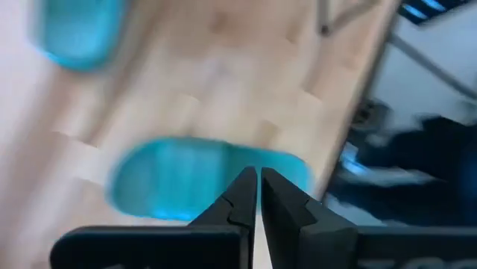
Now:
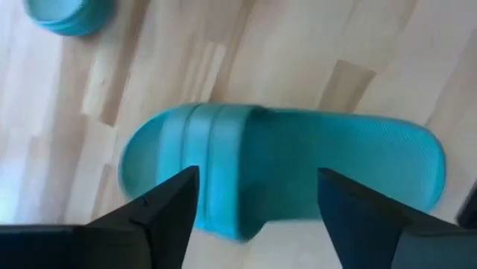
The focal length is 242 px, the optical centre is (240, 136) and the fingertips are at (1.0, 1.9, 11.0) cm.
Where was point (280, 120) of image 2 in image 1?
[234, 152]
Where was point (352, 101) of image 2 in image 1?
[268, 142]
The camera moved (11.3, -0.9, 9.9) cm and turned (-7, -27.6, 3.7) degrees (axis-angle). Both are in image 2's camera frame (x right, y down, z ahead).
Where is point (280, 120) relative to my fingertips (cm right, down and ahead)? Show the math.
Same point in image 1: (234, 152)
Lens distortion: small
Without the rotation = (234, 152) rotated by (7, 27.6, -3.7) degrees = (359, 118)
Parallax in x = 359 − 280 = 79 px
Pixels from centre = 359 − 240 = 119 px
Depth = (focal length × move right − pixels from centre × move ahead) ÷ parallax = (242 × 11.3 − 119 × 9.9) ÷ 79 = (2734.6 − 1178.1) ÷ 79 = 1556.5 ÷ 79 = 19.7 cm
Right of the camera = (x − centre x) × depth ÷ focal length = (280 − 240) × 19.7 ÷ 242 = 3.3 cm
Down from the camera = (y − centre y) × depth ÷ focal length = (120 − 136) × 19.7 ÷ 242 = -1.3 cm
Offset = (right, down, depth) − fingertips = (3.3, -1.3, 19.7) − (1.0, 1.9, 11.0) = (2.3, -3.2, 8.7) cm
Between the fingers? no
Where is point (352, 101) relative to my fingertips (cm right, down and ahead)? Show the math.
Same point in image 1: (268, 142)
Lens distortion: small
Without the rotation = (268, 142) rotated by (7, 27.6, -3.7) degrees = (404, 103)
Parallax in x = 404 − 352 = 52 px
Pixels from centre = 404 − 240 = 164 px
Depth = (focal length × move right − pixels from centre × move ahead) ÷ parallax = (242 × 11.3 − 164 × 9.9) ÷ 52 = (2734.6 − 1623.6) ÷ 52 = 1111 ÷ 52 = 21.4 cm
Right of the camera ≈ 10.0 cm
Down from the camera ≈ -3.0 cm
Offset = (right, down, depth) − fingertips = (10.0, -3.0, 21.4) − (1.0, 1.9, 11.0) = (9.0, -4.9, 10.4) cm
Between the fingers? no
